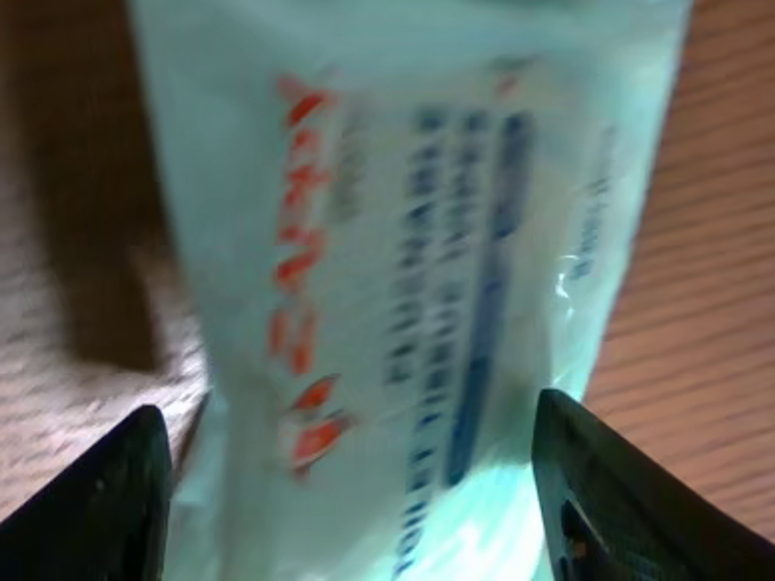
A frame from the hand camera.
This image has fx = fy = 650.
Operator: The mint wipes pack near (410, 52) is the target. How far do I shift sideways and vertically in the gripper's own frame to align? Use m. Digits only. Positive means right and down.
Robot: [0.010, -0.055]
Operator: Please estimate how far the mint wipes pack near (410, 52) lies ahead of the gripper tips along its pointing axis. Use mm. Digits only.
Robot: 16
